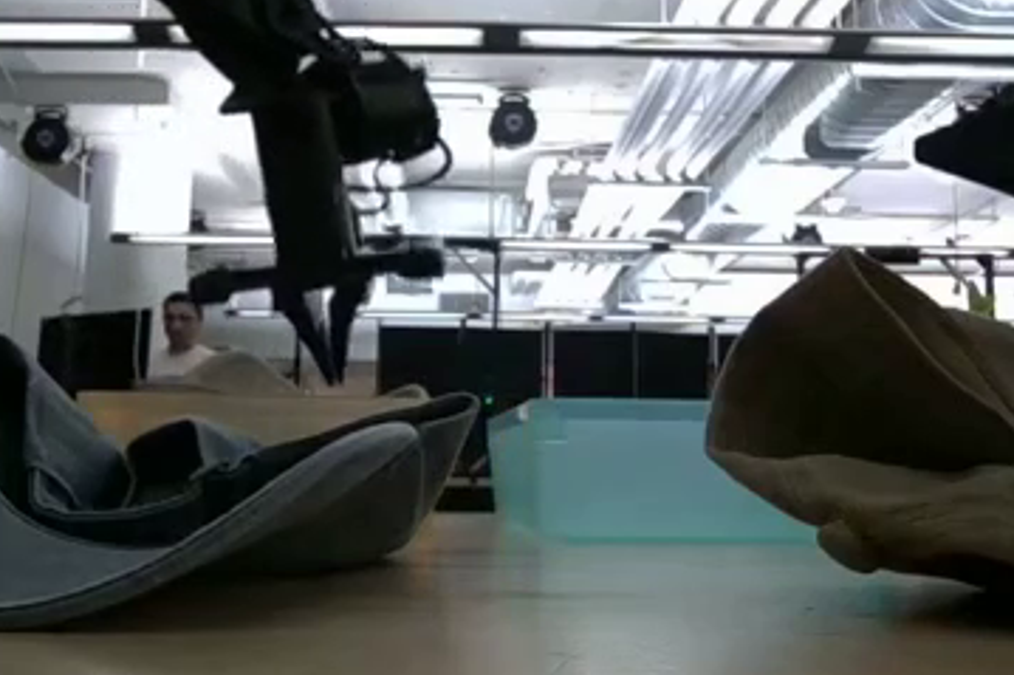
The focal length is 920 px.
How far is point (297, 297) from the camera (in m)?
0.657
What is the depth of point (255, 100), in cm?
59.2
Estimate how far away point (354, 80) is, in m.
0.639
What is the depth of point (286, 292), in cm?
65.5
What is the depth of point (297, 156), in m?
0.613
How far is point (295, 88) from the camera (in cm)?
61.1
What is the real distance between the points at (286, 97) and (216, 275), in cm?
13.3
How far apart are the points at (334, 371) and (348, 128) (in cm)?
17.6
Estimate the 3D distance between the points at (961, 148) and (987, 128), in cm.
1.4
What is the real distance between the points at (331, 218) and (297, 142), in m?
0.056
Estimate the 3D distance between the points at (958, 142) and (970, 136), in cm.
0.5
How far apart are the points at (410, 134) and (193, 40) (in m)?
0.160
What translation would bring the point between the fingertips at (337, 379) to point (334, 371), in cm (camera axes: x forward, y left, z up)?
-1.2, 0.1, 0.6
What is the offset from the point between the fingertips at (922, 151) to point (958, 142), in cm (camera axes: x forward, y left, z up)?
-1.7, -1.0, 0.0
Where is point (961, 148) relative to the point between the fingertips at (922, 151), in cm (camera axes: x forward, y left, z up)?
-1.8, -1.1, -0.3
